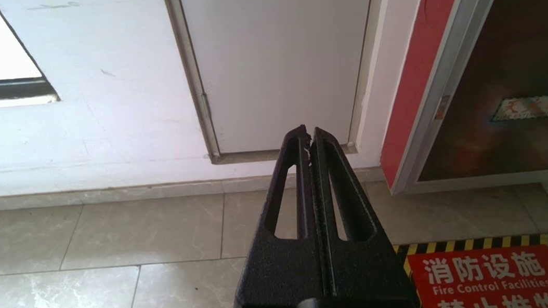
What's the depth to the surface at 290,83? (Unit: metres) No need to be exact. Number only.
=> 1.11
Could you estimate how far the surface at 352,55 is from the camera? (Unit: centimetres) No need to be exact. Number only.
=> 104
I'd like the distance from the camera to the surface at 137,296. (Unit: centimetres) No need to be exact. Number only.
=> 121
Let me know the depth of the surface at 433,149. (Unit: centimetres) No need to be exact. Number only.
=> 105
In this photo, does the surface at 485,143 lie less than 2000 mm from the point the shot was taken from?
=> yes
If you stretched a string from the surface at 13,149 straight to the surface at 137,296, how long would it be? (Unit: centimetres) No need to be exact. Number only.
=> 71
